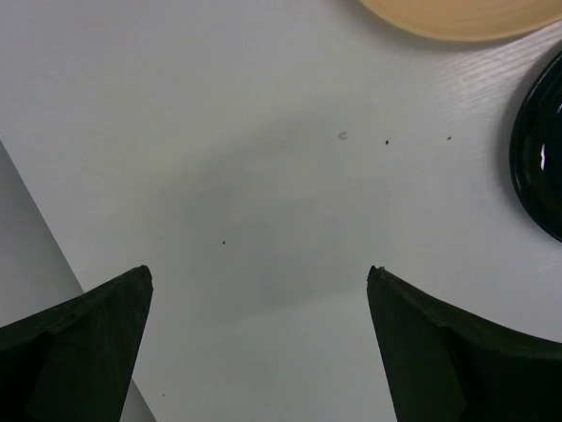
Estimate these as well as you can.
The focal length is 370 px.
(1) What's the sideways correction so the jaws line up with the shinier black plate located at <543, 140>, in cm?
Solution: right 17.4 cm
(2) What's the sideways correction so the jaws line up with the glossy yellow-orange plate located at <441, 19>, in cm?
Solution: right 10.9 cm
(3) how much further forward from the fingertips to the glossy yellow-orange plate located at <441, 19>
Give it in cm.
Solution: approximately 15.9 cm
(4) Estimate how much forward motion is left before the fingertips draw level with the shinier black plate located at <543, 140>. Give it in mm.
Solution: approximately 106 mm
